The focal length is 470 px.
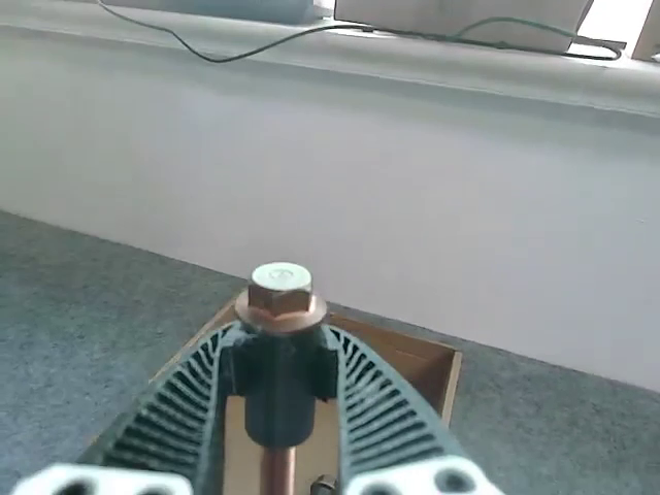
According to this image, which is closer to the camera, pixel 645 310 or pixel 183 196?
pixel 645 310

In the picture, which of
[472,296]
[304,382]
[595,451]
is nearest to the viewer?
[304,382]

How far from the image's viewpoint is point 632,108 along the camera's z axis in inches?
11.97

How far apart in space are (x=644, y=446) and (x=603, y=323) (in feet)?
0.322

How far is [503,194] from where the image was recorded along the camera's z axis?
0.383 m

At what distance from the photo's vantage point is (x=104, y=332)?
1.384ft

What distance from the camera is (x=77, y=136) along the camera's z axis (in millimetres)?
512

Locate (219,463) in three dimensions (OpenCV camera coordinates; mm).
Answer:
(-20, 41, 87)

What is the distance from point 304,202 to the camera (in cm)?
45.1

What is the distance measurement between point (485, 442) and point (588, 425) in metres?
0.093

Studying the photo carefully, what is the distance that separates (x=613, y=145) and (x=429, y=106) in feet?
0.445

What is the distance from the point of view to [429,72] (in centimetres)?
32.1

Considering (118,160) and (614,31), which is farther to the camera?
(118,160)

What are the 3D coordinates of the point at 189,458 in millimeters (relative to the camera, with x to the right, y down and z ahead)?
(-23, 37, 81)

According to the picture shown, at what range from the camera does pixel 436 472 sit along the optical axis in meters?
0.077

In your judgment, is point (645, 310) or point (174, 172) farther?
point (174, 172)

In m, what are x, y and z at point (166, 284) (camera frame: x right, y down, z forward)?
(-0.167, 0.044, 0.495)

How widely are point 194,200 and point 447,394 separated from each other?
1.045 feet

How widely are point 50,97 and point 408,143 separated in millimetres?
388

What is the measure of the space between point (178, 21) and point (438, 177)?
0.245 meters

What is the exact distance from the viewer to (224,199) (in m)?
0.482

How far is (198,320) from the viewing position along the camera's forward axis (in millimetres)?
446

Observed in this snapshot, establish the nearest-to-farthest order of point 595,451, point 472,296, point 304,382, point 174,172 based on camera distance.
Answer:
point 304,382 → point 595,451 → point 472,296 → point 174,172
